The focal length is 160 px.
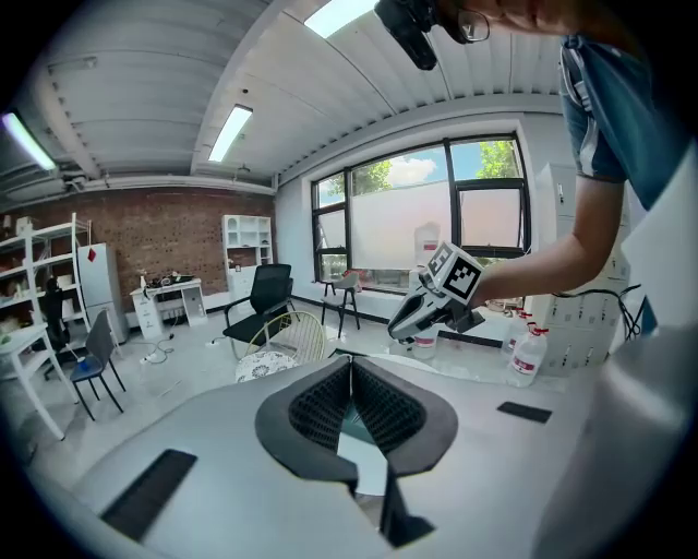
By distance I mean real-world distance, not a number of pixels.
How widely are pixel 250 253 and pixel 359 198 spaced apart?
295.5 cm

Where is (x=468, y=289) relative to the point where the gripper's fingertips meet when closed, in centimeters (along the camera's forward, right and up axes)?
(10.6, 17.2, 3.1)

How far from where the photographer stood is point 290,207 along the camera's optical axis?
3.800 metres

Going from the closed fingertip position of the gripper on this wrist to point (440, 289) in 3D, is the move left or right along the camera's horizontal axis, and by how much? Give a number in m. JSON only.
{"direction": "right", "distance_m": 0.124}

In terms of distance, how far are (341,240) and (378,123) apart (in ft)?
7.577

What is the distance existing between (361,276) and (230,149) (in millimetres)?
3615

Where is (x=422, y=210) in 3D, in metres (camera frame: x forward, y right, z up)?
(2.402, 1.168, 1.042)

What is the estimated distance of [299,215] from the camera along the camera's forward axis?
3.650 m

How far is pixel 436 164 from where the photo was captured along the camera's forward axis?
210.6 centimetres

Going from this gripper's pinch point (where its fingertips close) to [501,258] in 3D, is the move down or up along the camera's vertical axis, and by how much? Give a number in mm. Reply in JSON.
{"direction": "up", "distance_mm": 291}

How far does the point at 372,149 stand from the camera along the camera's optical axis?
2318 millimetres

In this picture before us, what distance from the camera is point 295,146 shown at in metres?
2.581

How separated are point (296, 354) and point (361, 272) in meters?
2.034

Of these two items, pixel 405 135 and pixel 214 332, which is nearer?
pixel 405 135

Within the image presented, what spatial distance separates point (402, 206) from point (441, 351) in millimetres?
2277

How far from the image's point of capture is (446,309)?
24.0 centimetres

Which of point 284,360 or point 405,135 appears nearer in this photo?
point 284,360

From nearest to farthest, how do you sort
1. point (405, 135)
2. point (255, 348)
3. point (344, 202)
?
1. point (255, 348)
2. point (405, 135)
3. point (344, 202)

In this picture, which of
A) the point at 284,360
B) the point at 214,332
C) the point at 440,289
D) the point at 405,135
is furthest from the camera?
the point at 214,332

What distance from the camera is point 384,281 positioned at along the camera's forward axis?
3.064 metres

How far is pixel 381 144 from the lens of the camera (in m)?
2.191

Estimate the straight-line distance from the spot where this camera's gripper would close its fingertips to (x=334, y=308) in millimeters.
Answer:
3406

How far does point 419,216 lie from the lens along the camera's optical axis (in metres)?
2.458

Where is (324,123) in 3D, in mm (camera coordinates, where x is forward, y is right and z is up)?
(2030, -406, 2403)

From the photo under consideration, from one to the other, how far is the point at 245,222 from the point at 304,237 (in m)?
1.494

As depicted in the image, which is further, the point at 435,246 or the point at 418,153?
the point at 418,153

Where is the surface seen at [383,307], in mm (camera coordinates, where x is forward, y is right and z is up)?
(2707, 566, -552)
